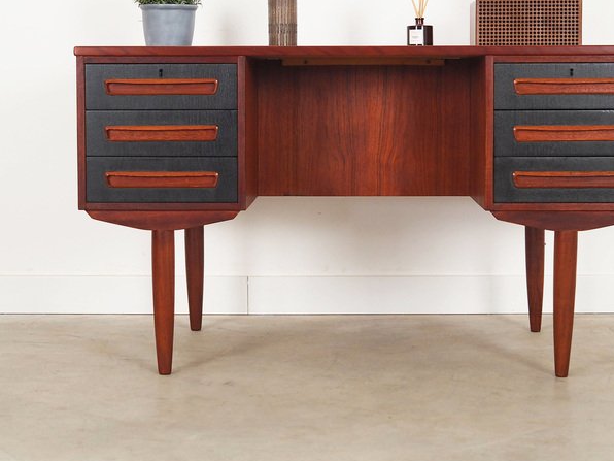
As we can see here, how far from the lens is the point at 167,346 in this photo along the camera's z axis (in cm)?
221

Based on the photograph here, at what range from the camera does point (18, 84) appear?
110 inches

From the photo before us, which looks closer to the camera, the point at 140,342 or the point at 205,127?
the point at 205,127

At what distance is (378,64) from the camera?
7.90ft

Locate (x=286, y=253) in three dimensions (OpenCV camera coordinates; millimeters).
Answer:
(-62, 70, 2792)

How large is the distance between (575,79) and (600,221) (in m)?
0.34

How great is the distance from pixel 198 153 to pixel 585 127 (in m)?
0.91

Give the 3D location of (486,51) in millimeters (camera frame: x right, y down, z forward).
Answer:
(418, -417, 2007)

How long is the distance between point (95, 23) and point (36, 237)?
0.70m

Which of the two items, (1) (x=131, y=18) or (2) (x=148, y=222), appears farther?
(1) (x=131, y=18)

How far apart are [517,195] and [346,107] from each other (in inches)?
23.9

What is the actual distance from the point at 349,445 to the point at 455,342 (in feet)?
2.57

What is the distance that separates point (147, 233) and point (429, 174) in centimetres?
93

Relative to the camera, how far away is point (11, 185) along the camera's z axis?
2840 millimetres

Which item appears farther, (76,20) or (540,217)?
(76,20)

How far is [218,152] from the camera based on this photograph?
6.88 ft

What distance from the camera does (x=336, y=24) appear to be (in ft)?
8.81

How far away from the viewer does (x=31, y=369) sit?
2294 mm

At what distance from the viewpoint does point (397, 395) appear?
2043 mm

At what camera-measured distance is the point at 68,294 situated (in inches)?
112

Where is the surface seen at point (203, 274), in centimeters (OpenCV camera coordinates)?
(-31, 13, 270)
